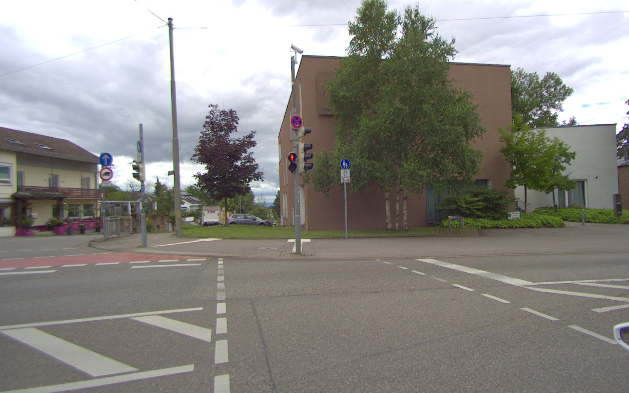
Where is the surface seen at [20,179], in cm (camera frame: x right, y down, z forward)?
(-2862, -182, 3112)

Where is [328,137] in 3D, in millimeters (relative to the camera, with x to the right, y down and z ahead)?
(670, -3504, 19230)

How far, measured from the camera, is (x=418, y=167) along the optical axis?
1327 cm

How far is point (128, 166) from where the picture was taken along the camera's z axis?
36.7 ft

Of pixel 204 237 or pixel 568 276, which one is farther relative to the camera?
pixel 204 237

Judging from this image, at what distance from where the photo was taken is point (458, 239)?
1223 cm

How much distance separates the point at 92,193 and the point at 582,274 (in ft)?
144

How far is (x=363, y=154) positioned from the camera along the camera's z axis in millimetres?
13857

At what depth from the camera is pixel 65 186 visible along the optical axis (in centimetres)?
3557

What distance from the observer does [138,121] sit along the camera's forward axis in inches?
452

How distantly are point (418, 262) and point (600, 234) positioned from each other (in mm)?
12207

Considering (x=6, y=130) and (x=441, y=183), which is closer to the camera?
(x=441, y=183)

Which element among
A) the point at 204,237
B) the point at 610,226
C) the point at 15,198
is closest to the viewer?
the point at 204,237

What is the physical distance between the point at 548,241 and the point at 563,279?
7.14 metres

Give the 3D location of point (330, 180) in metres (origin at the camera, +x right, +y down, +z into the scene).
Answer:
(0.67, -0.89, 15.99)

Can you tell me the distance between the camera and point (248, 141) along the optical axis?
21.8m

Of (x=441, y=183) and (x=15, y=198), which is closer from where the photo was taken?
(x=441, y=183)

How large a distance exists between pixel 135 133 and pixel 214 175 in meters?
8.89

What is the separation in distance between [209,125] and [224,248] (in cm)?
1317

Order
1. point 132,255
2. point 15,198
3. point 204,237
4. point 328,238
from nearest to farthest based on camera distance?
point 132,255
point 328,238
point 204,237
point 15,198

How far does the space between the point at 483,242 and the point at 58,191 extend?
38707 mm

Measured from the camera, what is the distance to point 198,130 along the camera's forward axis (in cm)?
2228

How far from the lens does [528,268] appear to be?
719cm
